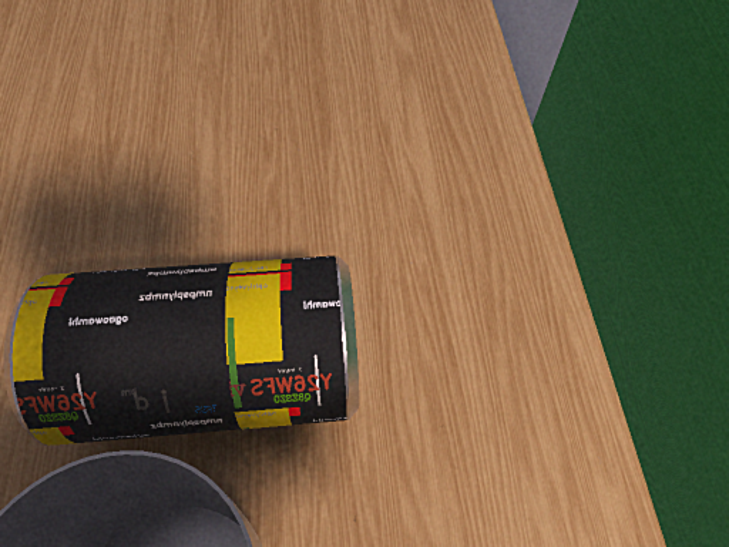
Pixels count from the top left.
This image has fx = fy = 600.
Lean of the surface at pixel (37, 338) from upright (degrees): 79
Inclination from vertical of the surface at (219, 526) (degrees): 90
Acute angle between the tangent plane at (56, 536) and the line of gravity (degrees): 2
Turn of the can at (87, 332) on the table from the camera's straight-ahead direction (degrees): 82
